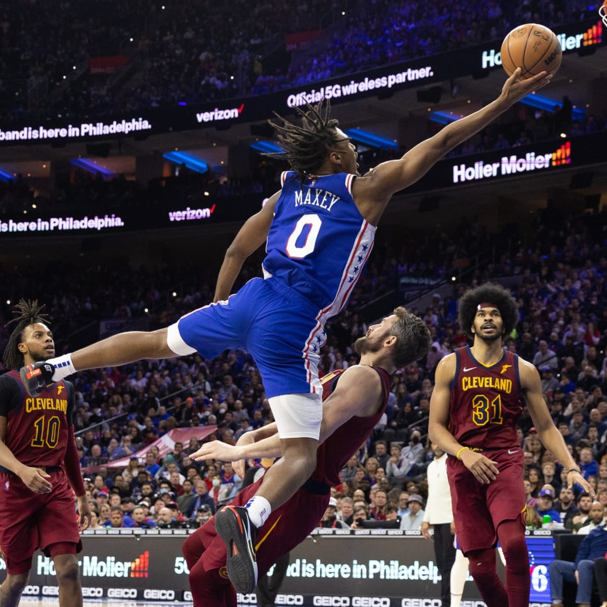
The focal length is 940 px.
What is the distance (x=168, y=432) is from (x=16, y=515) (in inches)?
586

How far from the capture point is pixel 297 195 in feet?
17.3

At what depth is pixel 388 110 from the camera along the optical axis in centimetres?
2983

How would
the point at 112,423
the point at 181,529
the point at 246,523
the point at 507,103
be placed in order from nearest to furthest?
the point at 246,523 < the point at 507,103 < the point at 181,529 < the point at 112,423

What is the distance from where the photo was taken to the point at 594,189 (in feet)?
92.3

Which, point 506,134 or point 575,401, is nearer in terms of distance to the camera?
point 575,401

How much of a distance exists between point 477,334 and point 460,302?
51cm

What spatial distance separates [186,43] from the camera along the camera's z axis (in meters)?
34.4

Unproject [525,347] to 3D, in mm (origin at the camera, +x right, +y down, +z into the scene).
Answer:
(4581, 902, 19312)

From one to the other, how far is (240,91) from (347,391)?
2642 centimetres

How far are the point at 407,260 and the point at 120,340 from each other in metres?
23.9

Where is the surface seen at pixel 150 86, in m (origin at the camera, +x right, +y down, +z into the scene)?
(-5.36, -7.62, 32.94)

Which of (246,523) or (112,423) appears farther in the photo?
(112,423)

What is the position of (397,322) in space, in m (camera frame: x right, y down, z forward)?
(0.57, 0.11, 5.66)

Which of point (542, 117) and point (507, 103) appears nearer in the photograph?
point (507, 103)

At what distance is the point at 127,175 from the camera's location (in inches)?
1476

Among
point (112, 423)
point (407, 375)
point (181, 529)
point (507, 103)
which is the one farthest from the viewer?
point (112, 423)

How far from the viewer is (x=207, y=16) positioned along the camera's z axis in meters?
35.1

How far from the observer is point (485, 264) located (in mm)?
26203

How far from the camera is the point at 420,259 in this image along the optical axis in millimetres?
27875

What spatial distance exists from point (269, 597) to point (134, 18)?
102ft

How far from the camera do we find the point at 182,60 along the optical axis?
3347 cm

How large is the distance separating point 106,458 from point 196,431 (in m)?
2.36
